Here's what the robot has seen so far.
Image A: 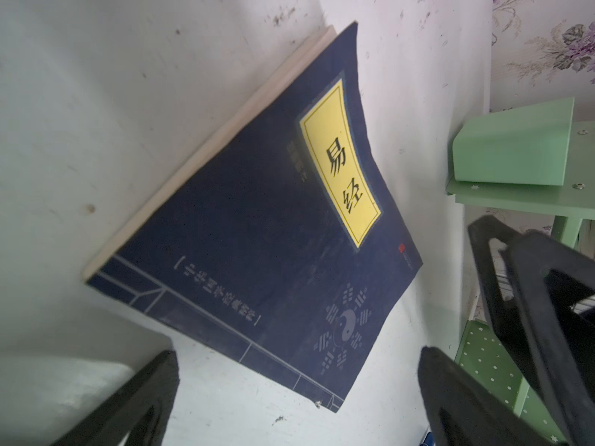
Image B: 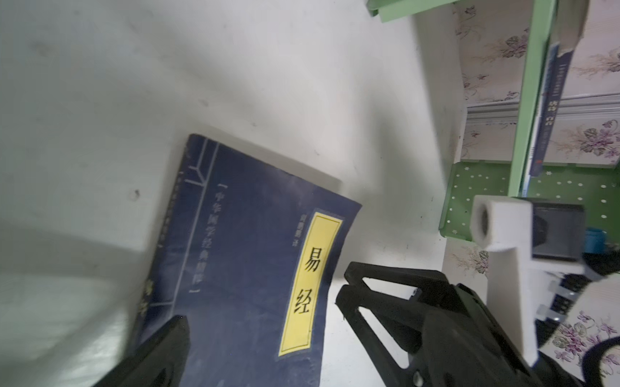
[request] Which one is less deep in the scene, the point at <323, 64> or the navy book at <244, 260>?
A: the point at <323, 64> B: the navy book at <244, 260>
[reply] B
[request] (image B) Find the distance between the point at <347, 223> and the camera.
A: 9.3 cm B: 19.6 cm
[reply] B
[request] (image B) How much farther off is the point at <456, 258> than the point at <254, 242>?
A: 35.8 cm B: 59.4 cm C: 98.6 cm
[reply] B
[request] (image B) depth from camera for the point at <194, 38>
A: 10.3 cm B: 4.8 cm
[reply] A
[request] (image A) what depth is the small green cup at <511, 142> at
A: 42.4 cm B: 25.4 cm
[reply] B
